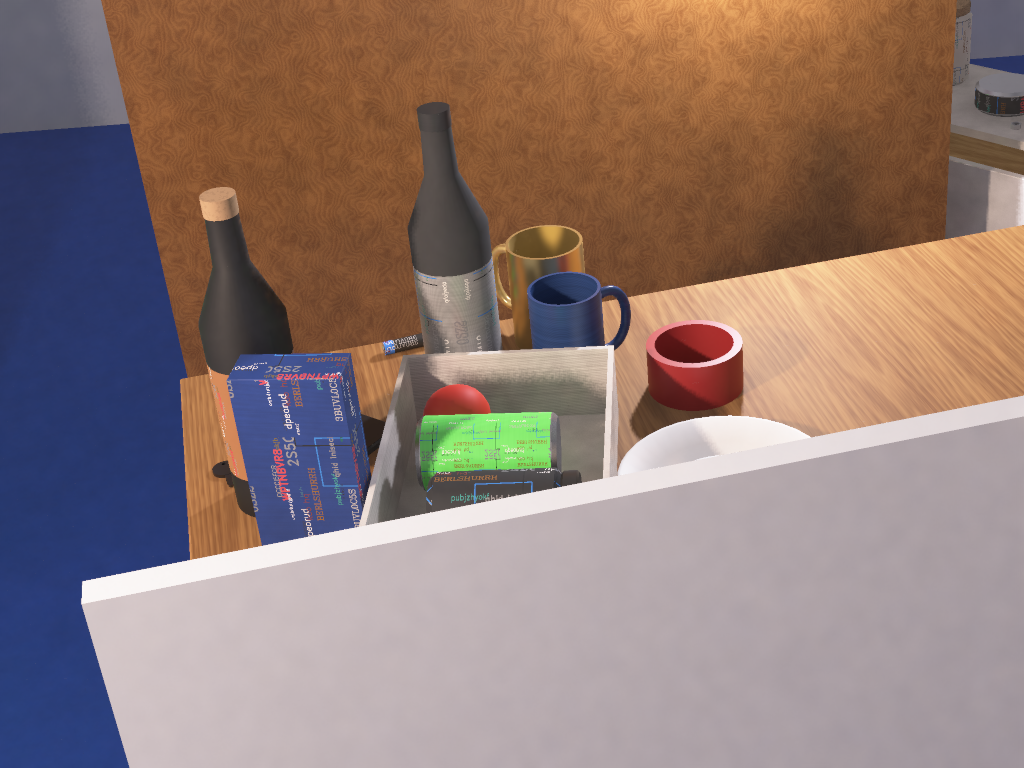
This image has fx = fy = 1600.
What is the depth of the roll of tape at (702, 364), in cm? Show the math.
Physical size: about 9.0 cm
Edges: (647, 366), (742, 364)
Apparent size = sqrt((742 - 647)^2 + (366 - 364)^2) = 95 px
Depth = focal length * physical size / apparent size = 1600 * 9.0 / 95 = 151.6 cm
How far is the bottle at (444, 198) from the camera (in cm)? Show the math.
Physical size: about 23.9 cm
Edges: (433, 102), (462, 351)
Apparent size = sqrt((462 - 433)^2 + (351 - 102)^2) = 251 px
Depth = focal length * physical size / apparent size = 1600 * 23.9 / 251 = 152.4 cm
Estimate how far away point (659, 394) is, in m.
1.540
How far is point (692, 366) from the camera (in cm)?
150.5
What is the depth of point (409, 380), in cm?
152.0
